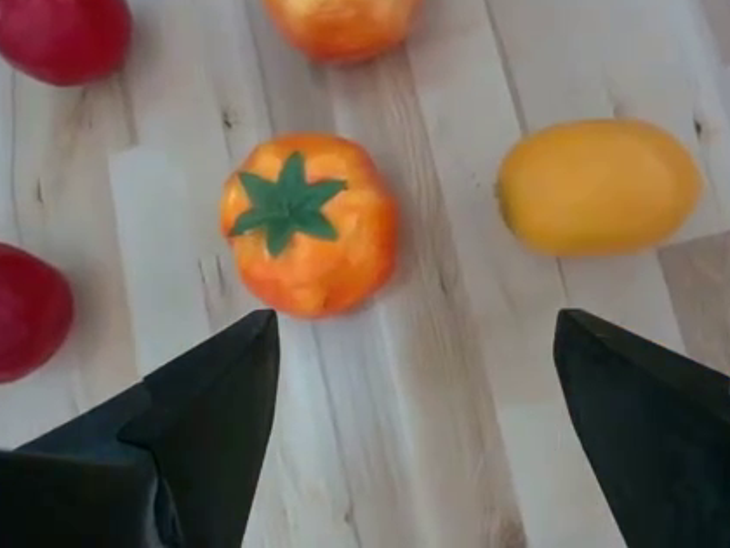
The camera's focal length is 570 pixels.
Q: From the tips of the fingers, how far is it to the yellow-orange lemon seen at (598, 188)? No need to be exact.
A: roughly 14 centimetres
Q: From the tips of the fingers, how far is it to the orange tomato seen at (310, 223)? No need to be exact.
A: roughly 12 centimetres
